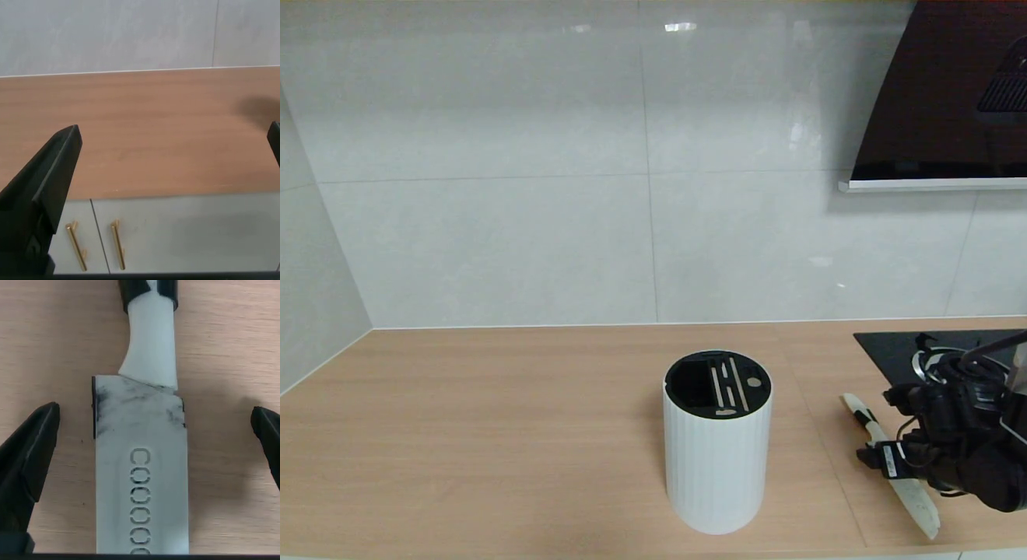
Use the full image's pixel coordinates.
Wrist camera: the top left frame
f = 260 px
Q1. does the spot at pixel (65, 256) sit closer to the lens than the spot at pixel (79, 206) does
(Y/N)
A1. N.

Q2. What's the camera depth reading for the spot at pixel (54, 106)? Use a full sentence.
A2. Along the camera's viewing axis, the spot at pixel (54, 106) is 0.654m out.

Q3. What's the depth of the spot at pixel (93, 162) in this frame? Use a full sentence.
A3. The spot at pixel (93, 162) appears at a camera distance of 0.443m.

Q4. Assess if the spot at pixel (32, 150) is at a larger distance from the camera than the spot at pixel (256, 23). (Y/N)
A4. N.

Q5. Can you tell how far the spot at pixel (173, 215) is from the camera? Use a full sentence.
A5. From the lens, the spot at pixel (173, 215) is about 0.424m away.

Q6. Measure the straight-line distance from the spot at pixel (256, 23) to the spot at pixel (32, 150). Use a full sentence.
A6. Taking depth into account, the spot at pixel (256, 23) and the spot at pixel (32, 150) are 0.753m apart.

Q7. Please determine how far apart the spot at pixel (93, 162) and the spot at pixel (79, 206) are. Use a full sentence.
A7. A string stretched from the spot at pixel (93, 162) to the spot at pixel (79, 206) would measure 0.078m.

